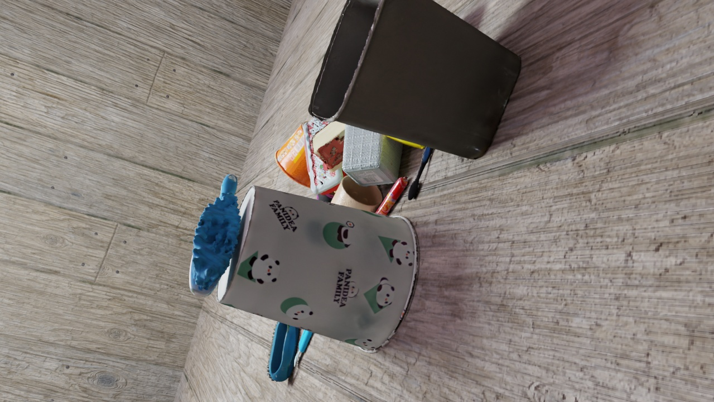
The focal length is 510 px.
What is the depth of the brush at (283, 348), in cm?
113.1
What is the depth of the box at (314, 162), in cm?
113.0
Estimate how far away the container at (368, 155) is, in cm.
91.6
